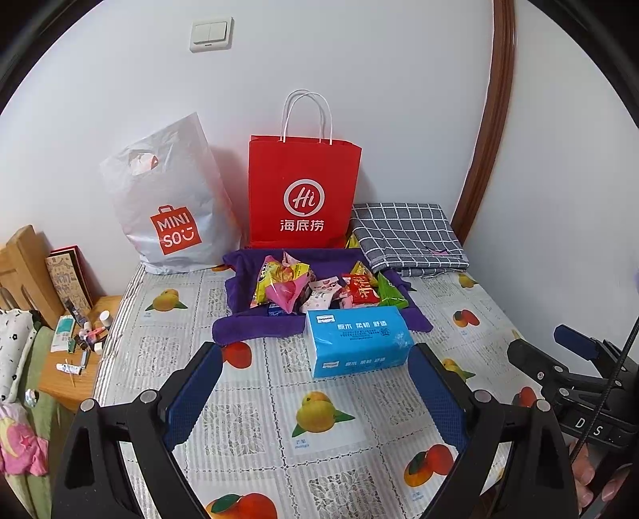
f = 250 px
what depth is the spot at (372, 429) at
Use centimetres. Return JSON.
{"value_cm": 27.8}
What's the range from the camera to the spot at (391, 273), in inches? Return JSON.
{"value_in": 20.4}
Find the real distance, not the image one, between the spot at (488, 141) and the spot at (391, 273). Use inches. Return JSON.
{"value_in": 22.4}
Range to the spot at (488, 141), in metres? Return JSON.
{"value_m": 0.543}
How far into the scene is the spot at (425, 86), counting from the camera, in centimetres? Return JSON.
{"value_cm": 45.6}
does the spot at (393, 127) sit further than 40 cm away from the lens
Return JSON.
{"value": true}
